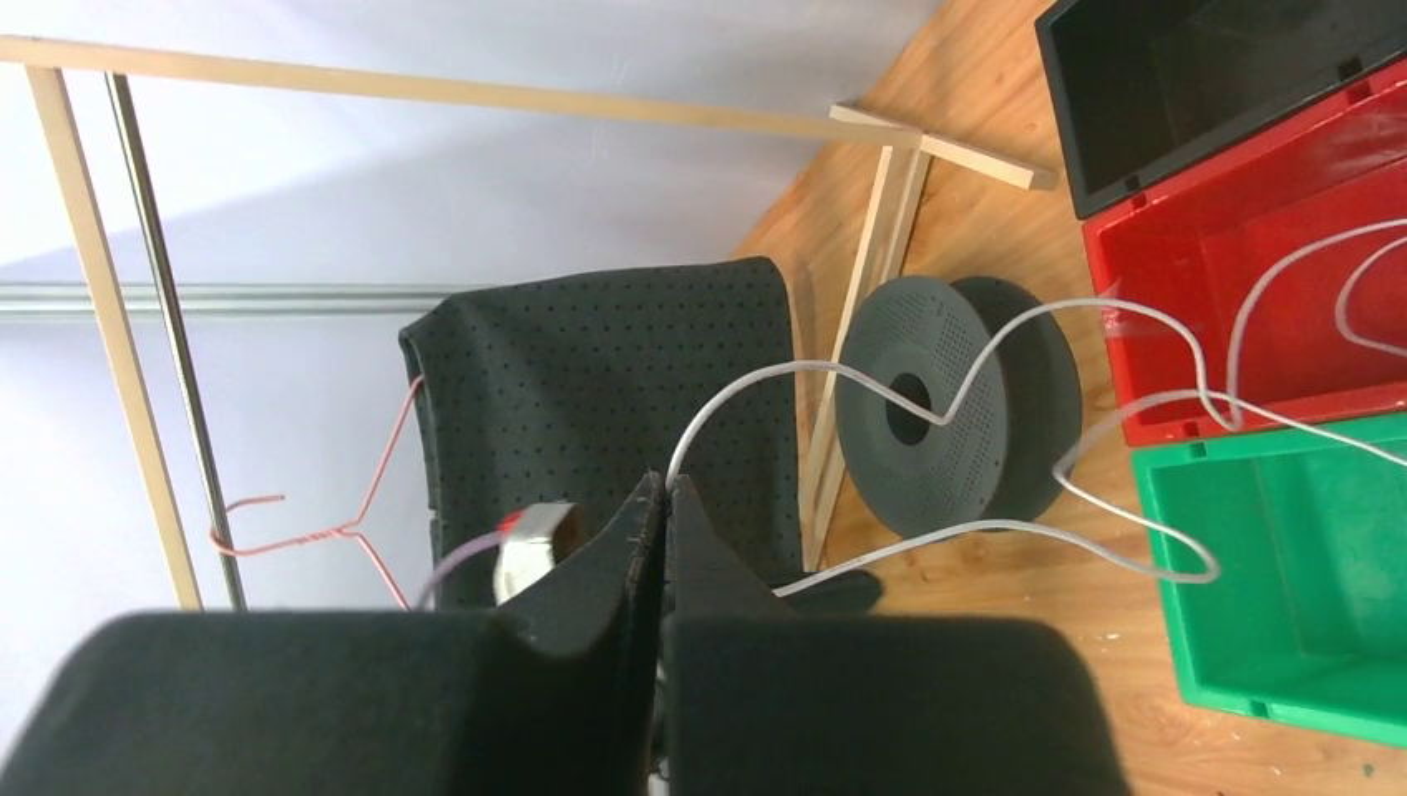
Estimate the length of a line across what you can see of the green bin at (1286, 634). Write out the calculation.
Physical size ≈ 12.1 cm
Edge pixels: (1270, 431), (1270, 718)
Size in pixels = 718 − 431 = 287 px
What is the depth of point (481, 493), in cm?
61.4
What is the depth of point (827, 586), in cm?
34.1
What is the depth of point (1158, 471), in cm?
34.3
